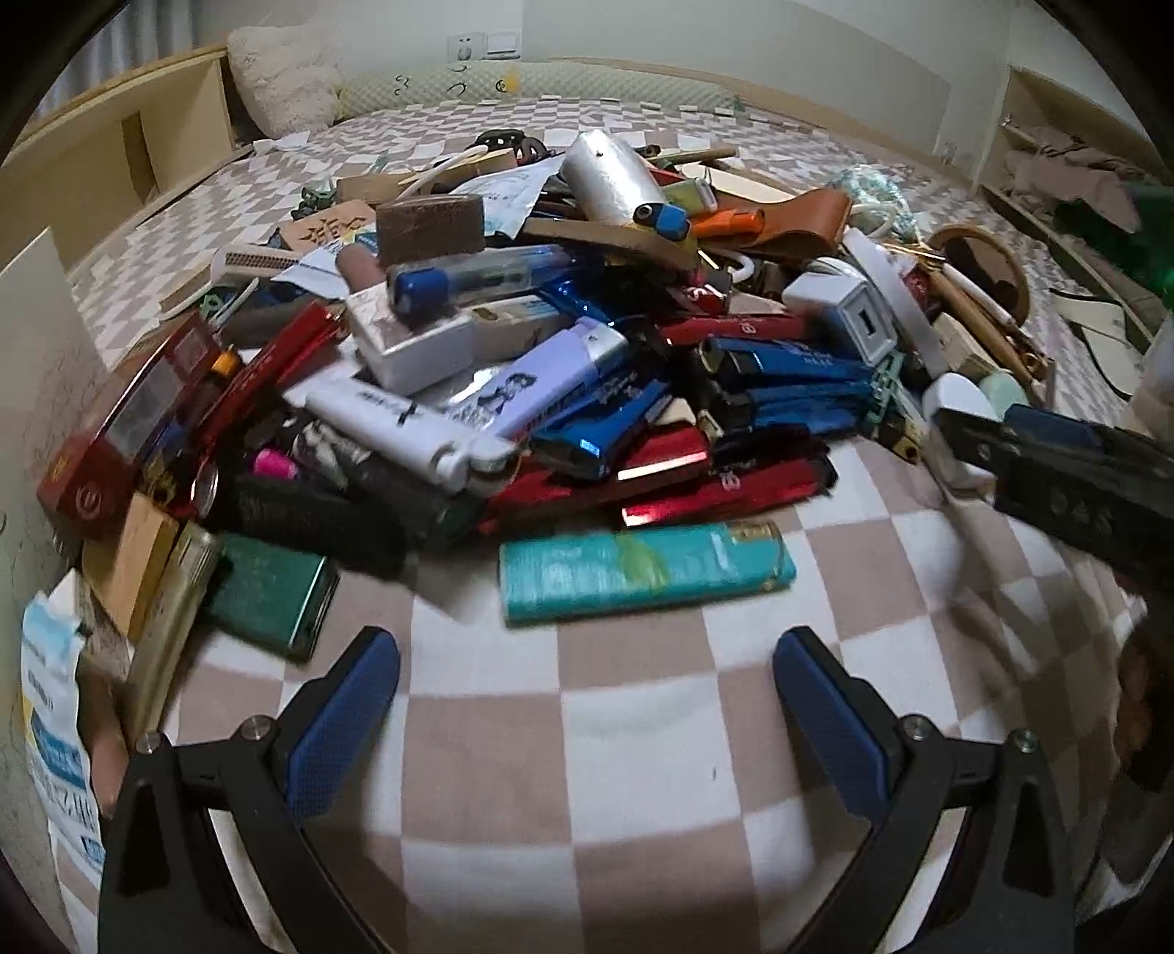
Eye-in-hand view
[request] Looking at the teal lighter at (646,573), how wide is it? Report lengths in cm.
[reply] 2.1 cm
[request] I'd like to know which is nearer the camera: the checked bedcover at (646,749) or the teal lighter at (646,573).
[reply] the checked bedcover
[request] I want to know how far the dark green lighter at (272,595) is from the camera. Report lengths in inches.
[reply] 4.1 in
